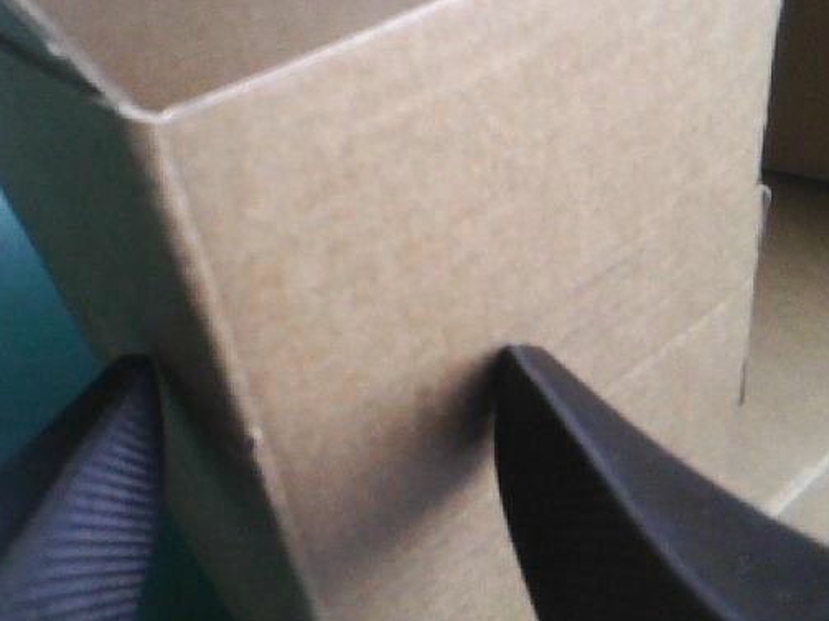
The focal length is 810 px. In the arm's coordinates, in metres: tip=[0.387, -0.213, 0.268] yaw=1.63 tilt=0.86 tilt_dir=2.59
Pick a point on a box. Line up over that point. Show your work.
Box: pixel (429, 139)
Spot straight below the gripper: (333, 410)
Offset right in the image ≈ -0.009 m (as if seen from straight overhead; perspective puts the point's pixel right of the landing spot)
Offset up in the image ≈ 0.029 m
Image right, in the arm's axes = (cos(yaw), sin(yaw)) = (cos(1.63), sin(1.63)) = (-0.059, 0.998)
Image up, in the arm's axes = (-sin(yaw), cos(yaw)) = (-0.998, -0.059)
Move = offset right × image right + offset up × image up = -0.009 × (-0.059, 0.998) + 0.029 × (-0.998, -0.059) = (-0.028, -0.011) m
New position = tip + move = (0.387, -0.213) + (-0.028, -0.011) = (0.359, -0.224) m
Distance to move = √((-0.028)² + (-0.011)²) = 0.030 m
Lined up before the move (within 0.02 m)? 0.030 ≥ 0.02, so no
